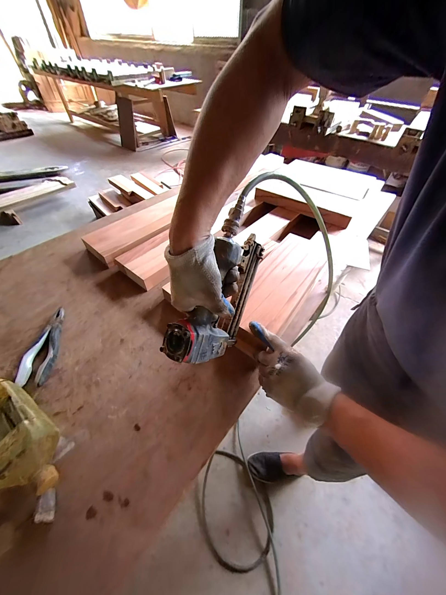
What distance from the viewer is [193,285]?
289 millimetres

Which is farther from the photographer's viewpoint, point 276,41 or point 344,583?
point 344,583

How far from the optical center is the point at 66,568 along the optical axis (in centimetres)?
29.5

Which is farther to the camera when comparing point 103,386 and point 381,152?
point 381,152

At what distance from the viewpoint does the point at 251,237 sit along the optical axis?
401mm

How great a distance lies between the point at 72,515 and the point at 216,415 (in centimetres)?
24.9

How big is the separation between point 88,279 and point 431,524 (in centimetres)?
76.1

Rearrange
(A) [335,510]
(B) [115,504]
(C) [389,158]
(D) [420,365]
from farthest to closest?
(C) [389,158] → (A) [335,510] → (B) [115,504] → (D) [420,365]

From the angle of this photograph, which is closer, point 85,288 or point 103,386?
point 103,386

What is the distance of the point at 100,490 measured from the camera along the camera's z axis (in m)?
0.344

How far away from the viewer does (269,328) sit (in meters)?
0.441

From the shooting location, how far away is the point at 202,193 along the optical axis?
267 mm

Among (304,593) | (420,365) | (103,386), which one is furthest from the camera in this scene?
(304,593)

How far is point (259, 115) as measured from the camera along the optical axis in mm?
264

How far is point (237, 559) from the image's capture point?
2.588ft

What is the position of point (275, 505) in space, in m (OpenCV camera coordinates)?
(0.211, 0.840, 0.882)

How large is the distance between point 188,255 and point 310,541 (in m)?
1.163

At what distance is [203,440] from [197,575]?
2.666 ft

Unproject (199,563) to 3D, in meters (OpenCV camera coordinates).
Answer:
(-0.085, 0.949, 0.780)

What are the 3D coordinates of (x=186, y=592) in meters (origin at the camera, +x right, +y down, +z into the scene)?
(-0.124, 0.995, 0.738)

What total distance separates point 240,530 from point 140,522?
781 millimetres

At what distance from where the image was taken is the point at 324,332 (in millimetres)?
1405

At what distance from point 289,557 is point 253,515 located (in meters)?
0.163
